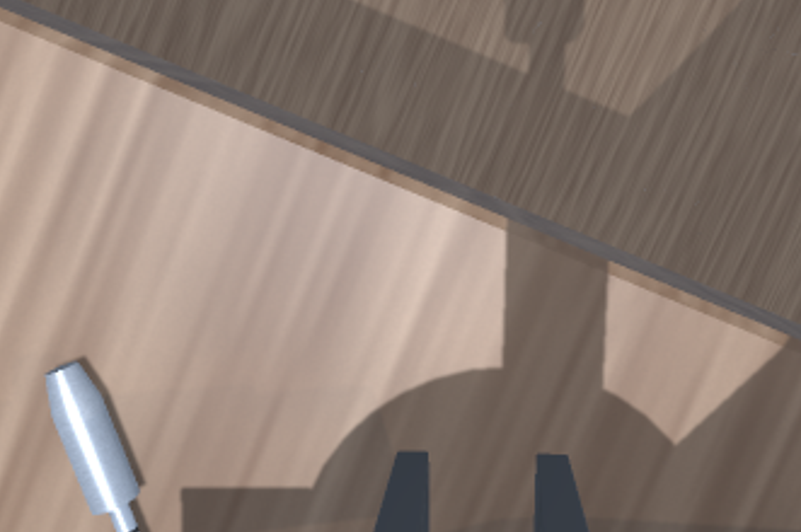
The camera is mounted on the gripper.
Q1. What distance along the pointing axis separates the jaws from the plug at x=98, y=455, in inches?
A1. Roughly 0.5 in ahead of the tips.

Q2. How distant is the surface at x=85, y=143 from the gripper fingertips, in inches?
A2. approx 3.6 in

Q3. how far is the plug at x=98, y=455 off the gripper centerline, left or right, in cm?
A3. Roughly 6.5 cm to the left for the plug at x=98, y=455.

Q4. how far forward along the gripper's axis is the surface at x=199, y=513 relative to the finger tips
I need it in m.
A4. I'd say 0.018 m.

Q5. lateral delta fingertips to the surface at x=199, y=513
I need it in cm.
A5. From here, 5.0 cm to the left.

